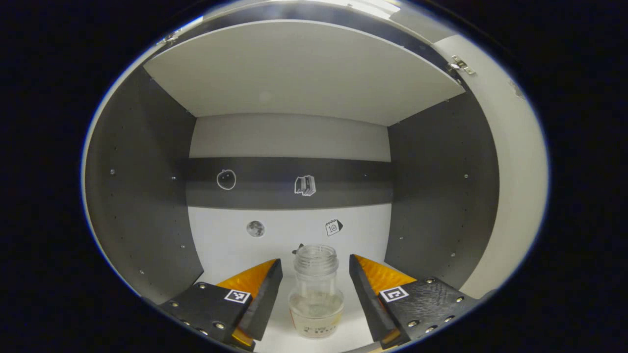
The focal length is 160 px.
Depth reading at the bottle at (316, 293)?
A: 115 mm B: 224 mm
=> A: 115 mm
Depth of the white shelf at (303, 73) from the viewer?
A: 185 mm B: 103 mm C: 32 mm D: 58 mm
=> A: 185 mm
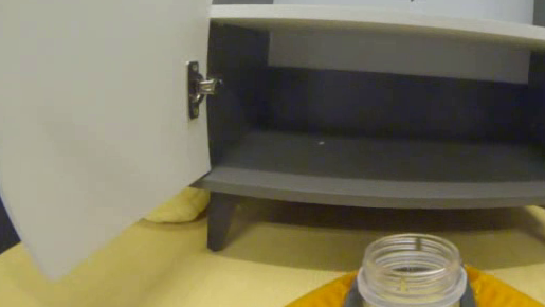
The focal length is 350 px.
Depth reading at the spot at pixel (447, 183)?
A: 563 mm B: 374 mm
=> B: 374 mm
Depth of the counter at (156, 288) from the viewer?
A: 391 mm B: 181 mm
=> A: 391 mm
